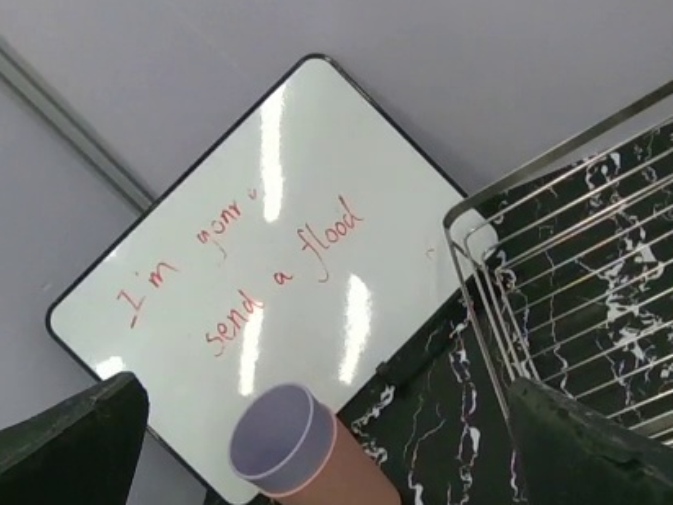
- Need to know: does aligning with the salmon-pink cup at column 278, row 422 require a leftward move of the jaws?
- Yes
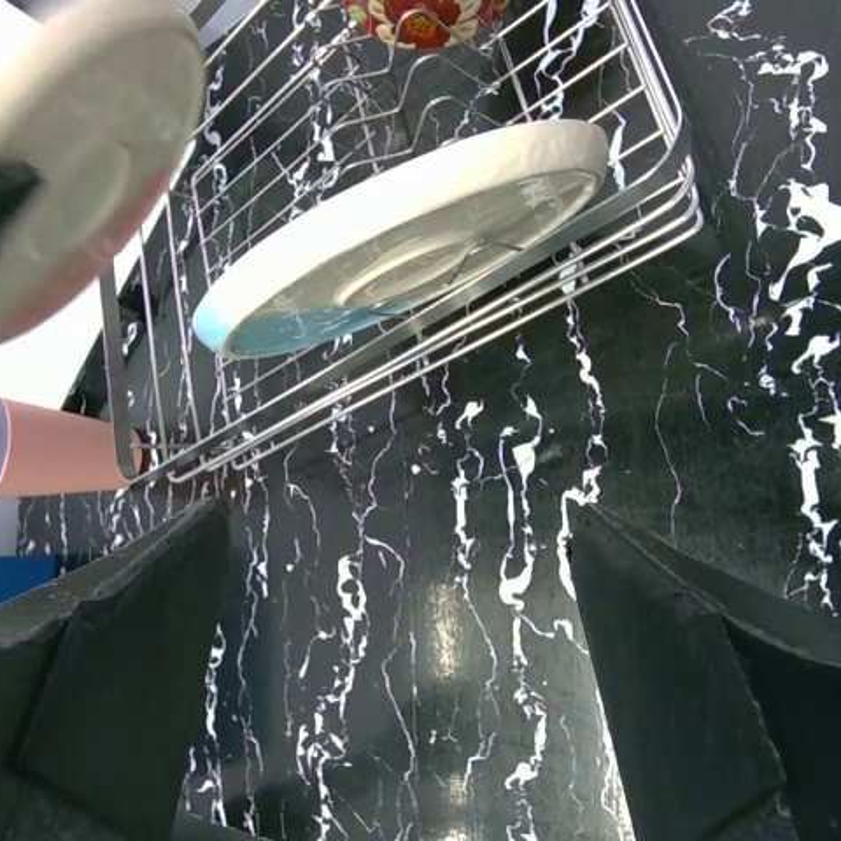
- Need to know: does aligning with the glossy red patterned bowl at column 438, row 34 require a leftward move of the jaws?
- No
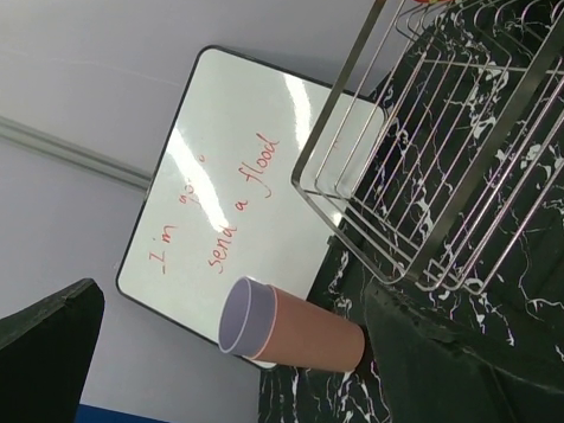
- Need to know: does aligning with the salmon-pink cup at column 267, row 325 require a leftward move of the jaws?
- No
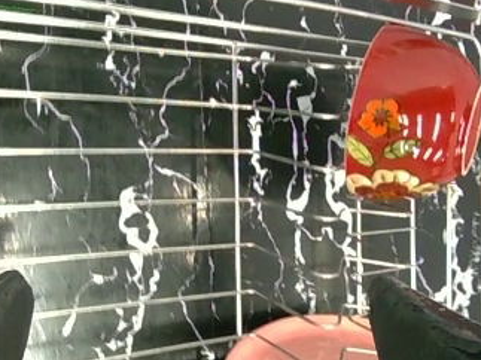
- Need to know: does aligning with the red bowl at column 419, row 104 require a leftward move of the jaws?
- No
